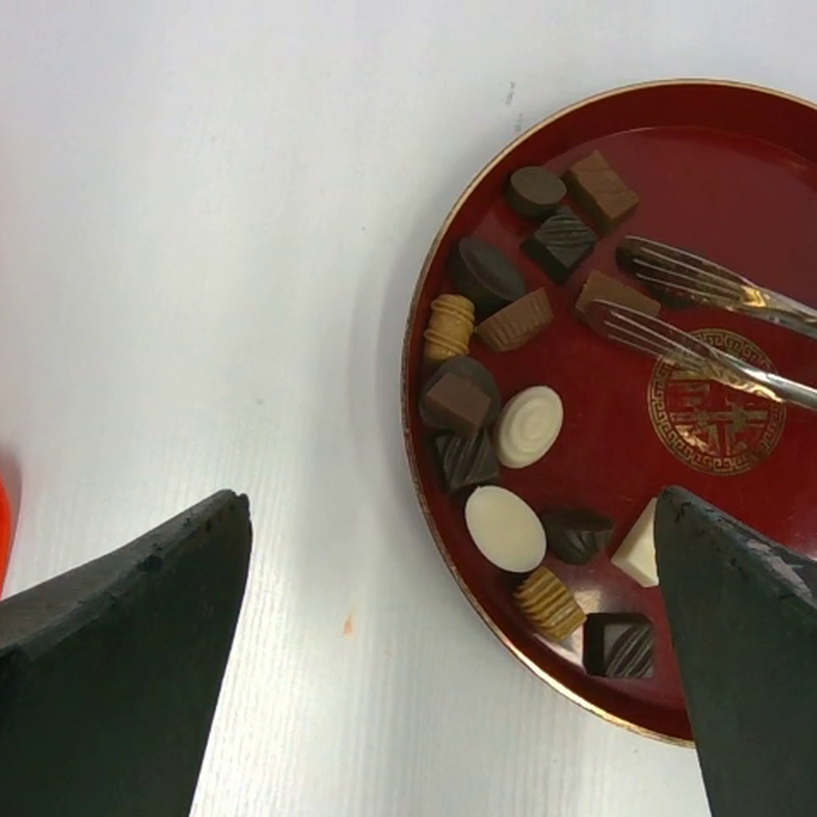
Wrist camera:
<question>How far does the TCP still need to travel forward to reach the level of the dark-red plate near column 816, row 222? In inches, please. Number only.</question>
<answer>9.0</answer>
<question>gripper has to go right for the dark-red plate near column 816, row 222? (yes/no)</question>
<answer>yes</answer>
